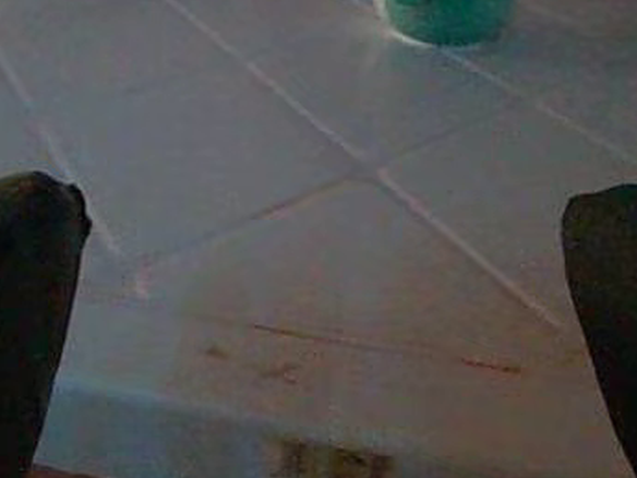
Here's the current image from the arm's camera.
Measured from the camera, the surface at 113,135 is 29.4 centimeters away.
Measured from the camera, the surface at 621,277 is 9.0 centimeters away.
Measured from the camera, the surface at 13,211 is 8.2 centimeters away.
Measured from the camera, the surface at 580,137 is 32.4 centimeters away.
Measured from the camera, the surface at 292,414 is 18.7 centimeters away.
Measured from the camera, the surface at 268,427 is 18.5 centimeters away.
